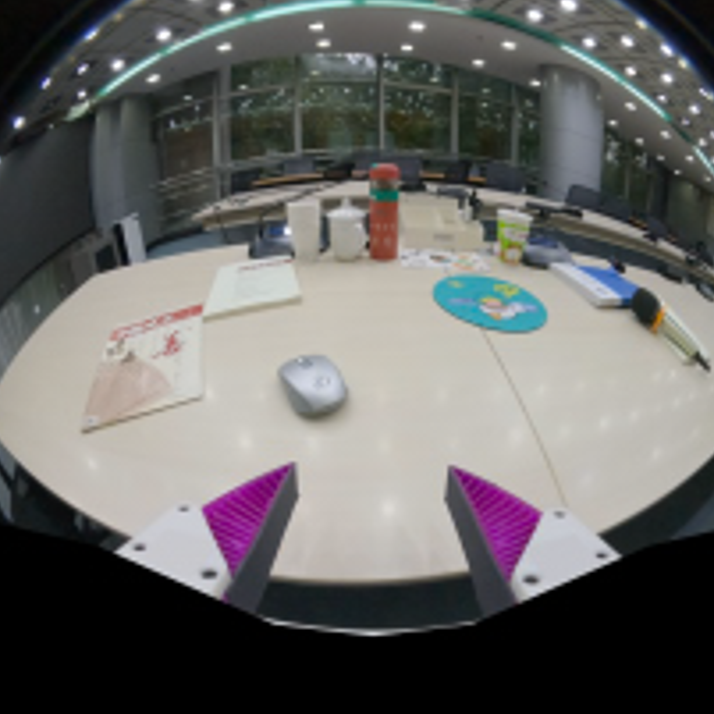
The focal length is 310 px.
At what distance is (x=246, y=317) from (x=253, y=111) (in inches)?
210.59

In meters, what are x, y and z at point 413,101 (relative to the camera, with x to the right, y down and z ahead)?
(0.896, -4.369, 3.864)

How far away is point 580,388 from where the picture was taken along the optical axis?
0.332 meters

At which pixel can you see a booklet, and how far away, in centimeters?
[143,367], 38.7 centimeters

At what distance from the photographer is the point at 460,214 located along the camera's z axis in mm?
776

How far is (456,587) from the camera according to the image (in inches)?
29.02

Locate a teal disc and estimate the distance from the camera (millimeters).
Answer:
(491, 303), 513 millimeters

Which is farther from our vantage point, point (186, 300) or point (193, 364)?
point (186, 300)

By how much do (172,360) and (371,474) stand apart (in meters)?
0.335

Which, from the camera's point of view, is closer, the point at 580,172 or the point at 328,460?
the point at 328,460

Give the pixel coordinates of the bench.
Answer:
[438,403]

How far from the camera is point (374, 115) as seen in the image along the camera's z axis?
4014mm

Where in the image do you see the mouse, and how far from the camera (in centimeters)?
[314, 385], 32.1 centimeters

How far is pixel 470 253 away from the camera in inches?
29.28

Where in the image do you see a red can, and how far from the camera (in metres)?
(385, 214), 0.624 metres

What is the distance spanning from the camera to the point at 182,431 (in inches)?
11.91

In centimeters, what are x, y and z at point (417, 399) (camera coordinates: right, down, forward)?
(6.7, 4.7, 33.8)

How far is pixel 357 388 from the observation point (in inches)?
13.98

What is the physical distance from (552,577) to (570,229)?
2.357 m

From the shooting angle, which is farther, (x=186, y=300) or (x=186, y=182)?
(x=186, y=182)

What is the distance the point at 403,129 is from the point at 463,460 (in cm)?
564.3

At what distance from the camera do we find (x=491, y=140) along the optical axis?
4274mm
